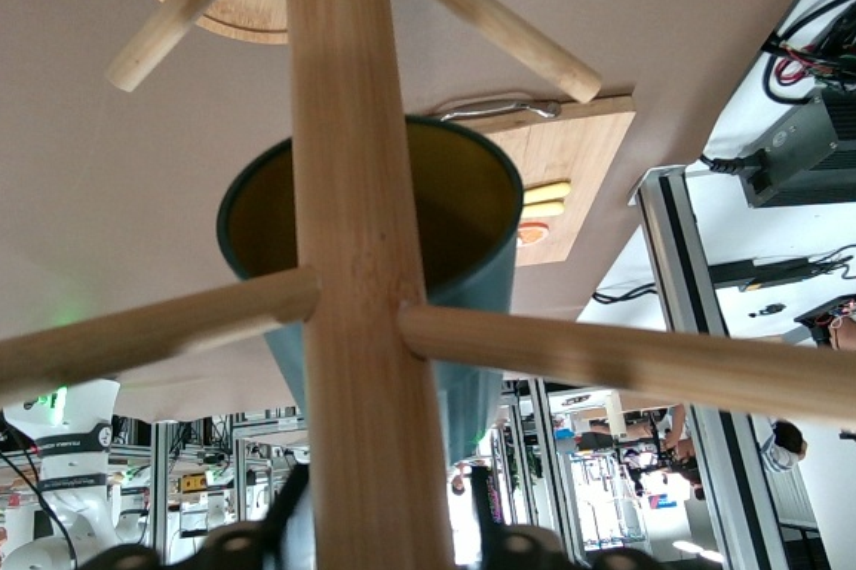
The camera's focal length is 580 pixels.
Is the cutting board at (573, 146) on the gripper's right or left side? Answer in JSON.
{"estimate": "right"}
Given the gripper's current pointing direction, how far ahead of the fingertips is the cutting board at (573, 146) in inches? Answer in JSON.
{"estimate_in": 13.5}
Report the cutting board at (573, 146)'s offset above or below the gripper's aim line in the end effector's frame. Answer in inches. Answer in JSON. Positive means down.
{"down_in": -6.5}
